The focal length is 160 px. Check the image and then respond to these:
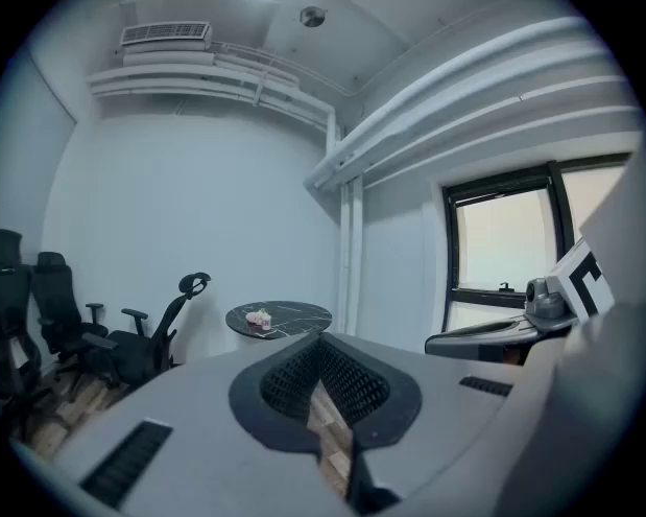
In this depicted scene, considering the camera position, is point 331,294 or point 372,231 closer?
point 372,231

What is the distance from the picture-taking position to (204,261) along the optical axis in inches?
49.34

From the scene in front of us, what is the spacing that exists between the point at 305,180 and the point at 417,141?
1.243 metres

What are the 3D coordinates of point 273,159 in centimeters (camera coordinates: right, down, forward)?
(-55.6, -113.9, 158.6)

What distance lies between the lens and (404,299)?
1281 millimetres

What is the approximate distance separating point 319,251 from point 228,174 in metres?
1.320

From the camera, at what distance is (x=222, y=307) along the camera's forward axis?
1339 mm

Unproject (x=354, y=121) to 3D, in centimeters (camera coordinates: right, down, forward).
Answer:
(39.6, -168.9, 157.2)

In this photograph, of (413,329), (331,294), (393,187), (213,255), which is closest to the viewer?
(413,329)

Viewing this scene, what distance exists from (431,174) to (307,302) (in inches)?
70.89

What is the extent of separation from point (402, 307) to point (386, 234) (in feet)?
2.300

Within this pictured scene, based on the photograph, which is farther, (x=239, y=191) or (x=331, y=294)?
(x=331, y=294)

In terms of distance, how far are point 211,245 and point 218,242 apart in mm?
75

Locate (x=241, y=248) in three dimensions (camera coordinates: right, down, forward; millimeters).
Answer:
(-798, -103, 1440)

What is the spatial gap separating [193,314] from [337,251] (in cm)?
176.8

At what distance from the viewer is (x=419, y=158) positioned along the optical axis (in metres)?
1.171

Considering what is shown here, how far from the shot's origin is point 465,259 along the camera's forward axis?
1122 mm

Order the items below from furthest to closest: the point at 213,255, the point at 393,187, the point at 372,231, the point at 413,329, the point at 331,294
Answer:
1. the point at 331,294
2. the point at 372,231
3. the point at 393,187
4. the point at 213,255
5. the point at 413,329

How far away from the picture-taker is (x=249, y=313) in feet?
3.233

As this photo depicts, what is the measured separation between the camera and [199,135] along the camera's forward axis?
1.136 meters

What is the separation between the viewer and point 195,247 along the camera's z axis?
1211 millimetres

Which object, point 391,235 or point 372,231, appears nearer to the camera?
point 391,235

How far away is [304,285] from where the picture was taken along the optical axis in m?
1.799
